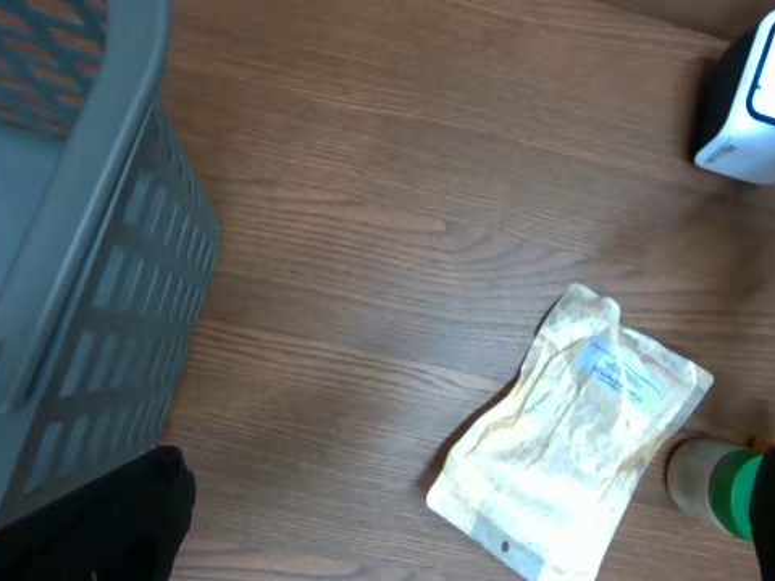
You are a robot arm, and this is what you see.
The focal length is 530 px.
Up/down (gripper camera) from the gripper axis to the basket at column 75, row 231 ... up
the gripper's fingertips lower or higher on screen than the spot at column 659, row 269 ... lower
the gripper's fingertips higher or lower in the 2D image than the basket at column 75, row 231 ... lower
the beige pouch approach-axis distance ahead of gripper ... 24.2 centimetres
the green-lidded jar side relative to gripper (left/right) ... right
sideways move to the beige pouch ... 8.0 centimetres right
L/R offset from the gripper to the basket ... 11.2 centimetres left
